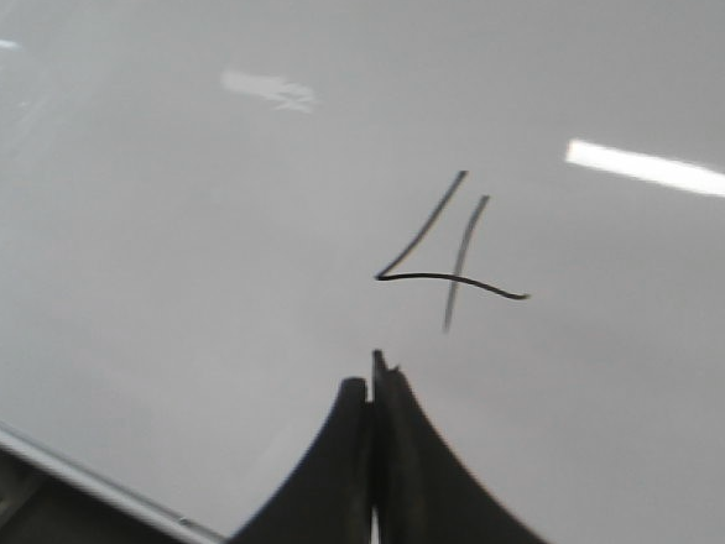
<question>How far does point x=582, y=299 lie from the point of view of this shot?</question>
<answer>34.8 cm</answer>
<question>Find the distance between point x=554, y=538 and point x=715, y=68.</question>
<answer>27.6 cm</answer>
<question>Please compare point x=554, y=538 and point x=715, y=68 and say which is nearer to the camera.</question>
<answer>point x=715, y=68</answer>
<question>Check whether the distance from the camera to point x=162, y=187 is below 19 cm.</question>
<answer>no</answer>
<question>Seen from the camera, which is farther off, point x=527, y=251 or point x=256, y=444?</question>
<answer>point x=256, y=444</answer>
